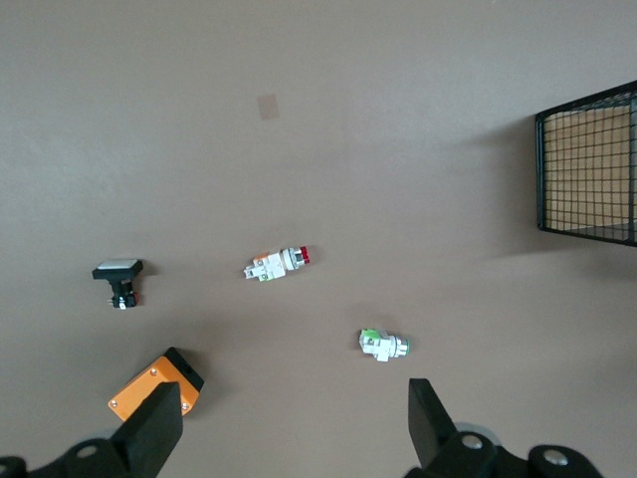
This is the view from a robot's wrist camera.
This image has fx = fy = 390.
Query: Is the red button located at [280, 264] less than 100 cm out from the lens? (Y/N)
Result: Y
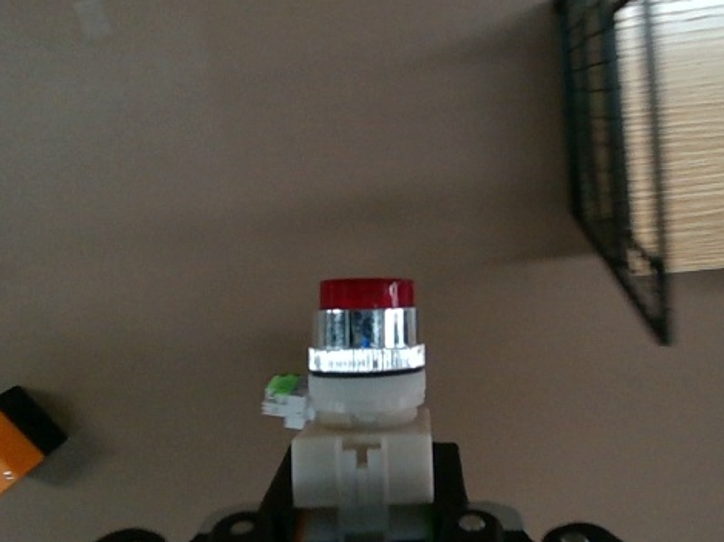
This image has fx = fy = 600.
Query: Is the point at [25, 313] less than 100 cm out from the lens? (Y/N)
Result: Y
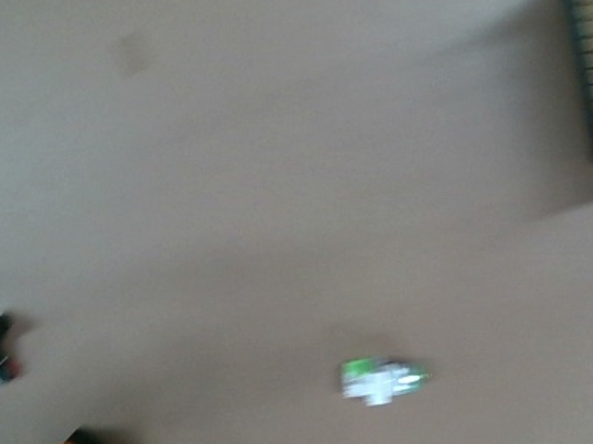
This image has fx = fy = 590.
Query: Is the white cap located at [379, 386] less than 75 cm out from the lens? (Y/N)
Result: Y
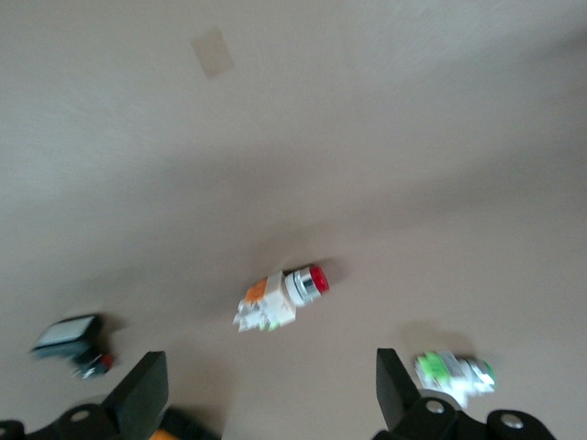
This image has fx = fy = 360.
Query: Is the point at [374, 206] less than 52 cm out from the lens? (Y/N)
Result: Y
